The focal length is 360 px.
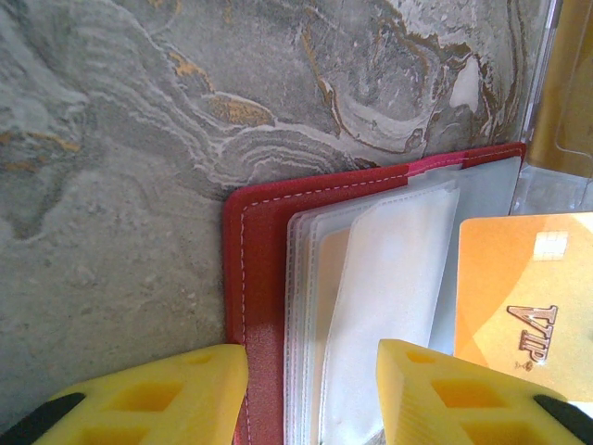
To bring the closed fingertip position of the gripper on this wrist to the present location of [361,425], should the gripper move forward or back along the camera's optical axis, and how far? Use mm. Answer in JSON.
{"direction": "forward", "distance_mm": 33}

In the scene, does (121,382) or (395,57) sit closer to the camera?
(121,382)

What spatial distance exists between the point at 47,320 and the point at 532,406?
8.2cm

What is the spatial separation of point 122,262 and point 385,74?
8.0 centimetres

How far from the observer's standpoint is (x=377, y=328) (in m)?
0.109

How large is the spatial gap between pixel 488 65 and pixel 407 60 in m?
0.052

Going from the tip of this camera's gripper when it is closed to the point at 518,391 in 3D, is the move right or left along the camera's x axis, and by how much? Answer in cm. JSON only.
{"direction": "right", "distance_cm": 3.7}

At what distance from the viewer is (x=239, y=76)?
71mm

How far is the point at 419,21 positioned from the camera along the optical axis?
101 millimetres

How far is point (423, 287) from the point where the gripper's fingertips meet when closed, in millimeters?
53

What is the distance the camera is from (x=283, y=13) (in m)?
0.073

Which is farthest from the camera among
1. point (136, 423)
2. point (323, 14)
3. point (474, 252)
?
point (474, 252)

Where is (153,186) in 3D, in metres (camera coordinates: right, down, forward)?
(-0.027, -0.007, 0.066)

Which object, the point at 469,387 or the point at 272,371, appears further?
the point at 272,371

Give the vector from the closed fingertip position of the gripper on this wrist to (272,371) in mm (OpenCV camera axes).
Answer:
(-9, 4, 1)

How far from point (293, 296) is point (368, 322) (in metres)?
0.030

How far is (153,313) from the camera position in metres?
0.074

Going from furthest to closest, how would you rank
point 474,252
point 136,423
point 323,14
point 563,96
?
point 563,96 > point 474,252 > point 323,14 > point 136,423

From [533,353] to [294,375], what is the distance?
0.297 ft

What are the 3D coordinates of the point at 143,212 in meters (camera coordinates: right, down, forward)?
(-0.029, -0.002, 0.067)

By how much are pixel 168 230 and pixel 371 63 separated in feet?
0.214

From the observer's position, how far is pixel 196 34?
6.3 centimetres

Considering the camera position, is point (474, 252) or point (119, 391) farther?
point (474, 252)

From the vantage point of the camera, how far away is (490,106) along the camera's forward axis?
146mm

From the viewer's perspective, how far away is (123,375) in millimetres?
70

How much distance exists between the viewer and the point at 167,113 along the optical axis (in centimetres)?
6.4

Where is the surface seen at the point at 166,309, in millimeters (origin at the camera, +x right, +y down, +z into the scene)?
(-28, 18, 76)
